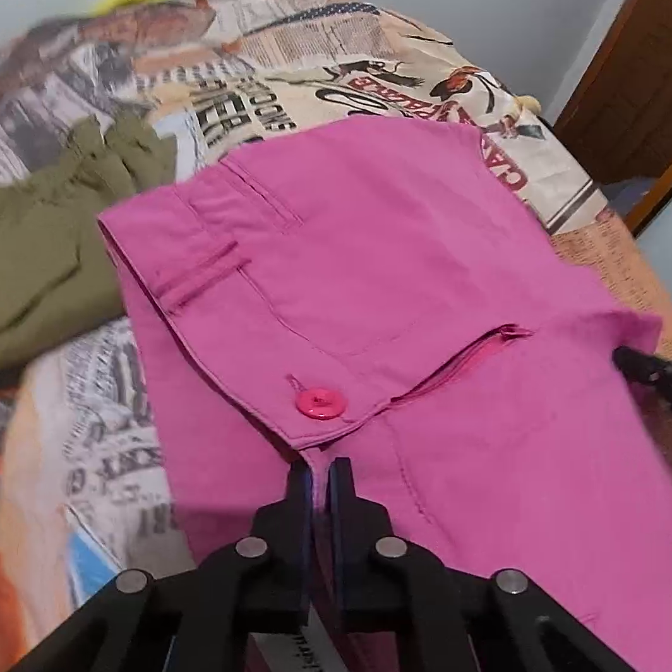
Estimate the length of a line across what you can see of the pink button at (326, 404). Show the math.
Real size: about 1.7 cm
Edges: (295, 404), (347, 404)
Apparent size = 347 - 295 = 52 px
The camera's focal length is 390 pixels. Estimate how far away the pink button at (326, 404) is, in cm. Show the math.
Depth = focal length * real size / apparent size = 390 * 1.7 / 52 = 12.8 cm
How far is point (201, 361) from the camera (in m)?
0.144
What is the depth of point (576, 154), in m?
1.542
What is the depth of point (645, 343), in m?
0.194
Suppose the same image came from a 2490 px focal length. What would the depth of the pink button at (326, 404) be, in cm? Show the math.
Depth = focal length * real size / apparent size = 2490 * 1.7 / 52 = 81.4 cm
